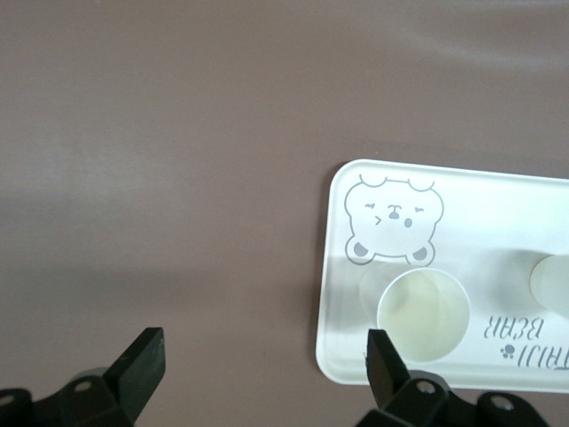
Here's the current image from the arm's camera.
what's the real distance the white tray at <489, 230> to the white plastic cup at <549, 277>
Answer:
7.6 centimeters
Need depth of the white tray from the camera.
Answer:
The white tray sits about 35.5 centimeters away.
